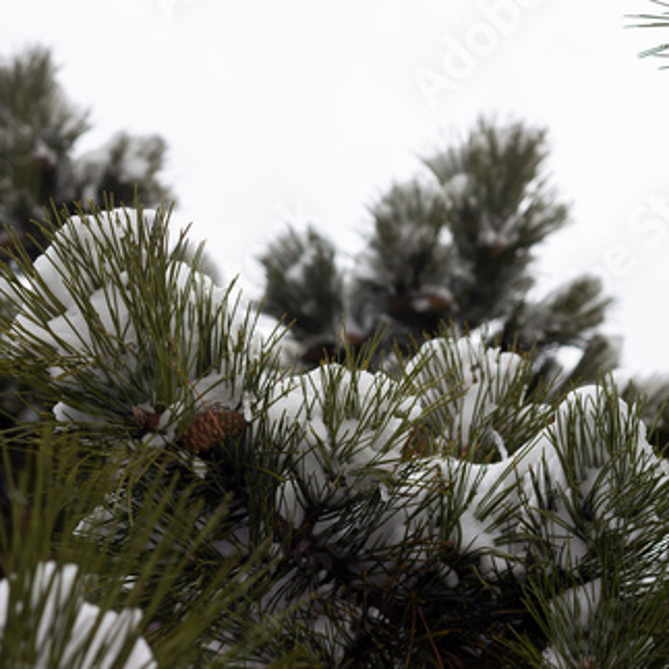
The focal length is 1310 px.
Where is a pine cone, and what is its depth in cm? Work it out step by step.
Location: (212, 429)
Opposite edges: (181, 444), (243, 415)
Apparent size = sqrt((243 - 181)^2 + (444 - 415)^2) = 68 px
True size ≈ 5.7 cm
Distance = focal length * true size / apparent size = 1310 * 5.7 / 68 = 109.8 cm
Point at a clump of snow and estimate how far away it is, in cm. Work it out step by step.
Location: (131, 317)
Opposite edges: (34, 266), (243, 373)
Apparent size = sqrt((243 - 34)^2 + (373 - 266)^2) = 235 px
True size ≈ 19.7 cm
Distance = focal length * true size / apparent size = 1310 * 19.7 / 235 = 109.8 cm
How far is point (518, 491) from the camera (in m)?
1.148
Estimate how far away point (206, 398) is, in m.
1.099
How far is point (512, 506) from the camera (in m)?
1.153
